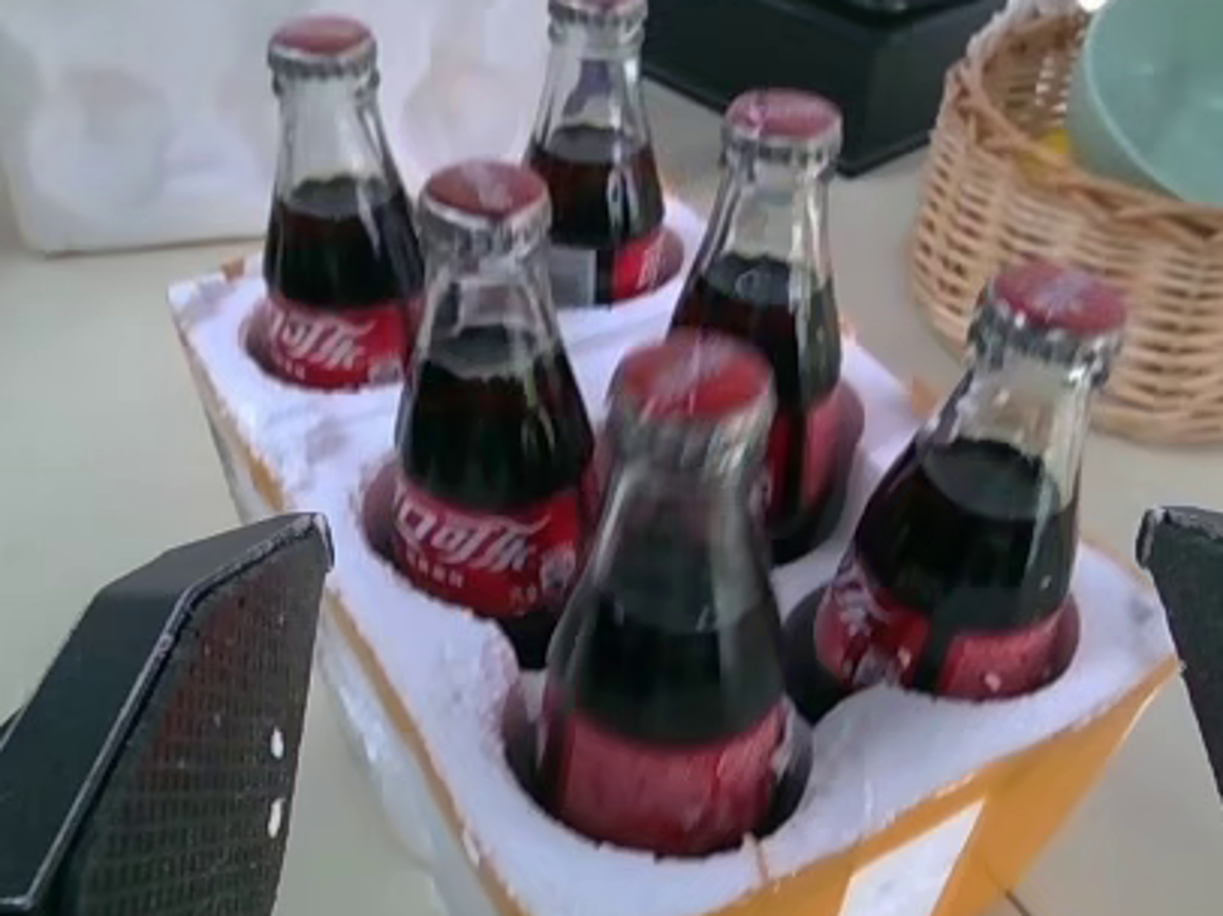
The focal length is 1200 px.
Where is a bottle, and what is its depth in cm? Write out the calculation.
Pixel: (338, 317)
Opposite edges: (329, 390), (356, 23)
Size in pixels = √((356 − 329)² + (390 − 23)²) = 368 px
Real size ≈ 9.8 cm
Distance from the camera = focal length × real size ÷ size in pixels = 1200 × 9.8 ÷ 368 = 32.0 cm
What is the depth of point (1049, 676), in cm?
25.6
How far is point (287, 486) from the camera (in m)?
0.30
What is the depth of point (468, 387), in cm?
25.9
